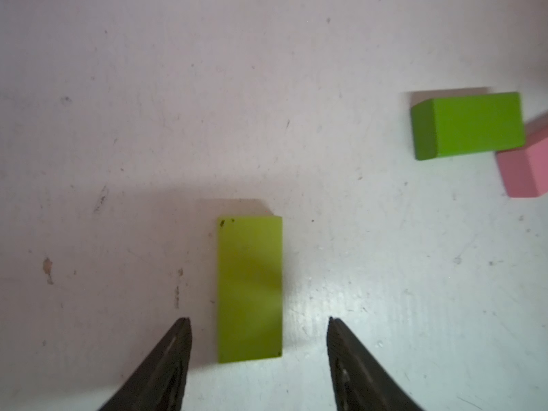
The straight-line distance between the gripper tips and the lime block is 1.8 centimeters.
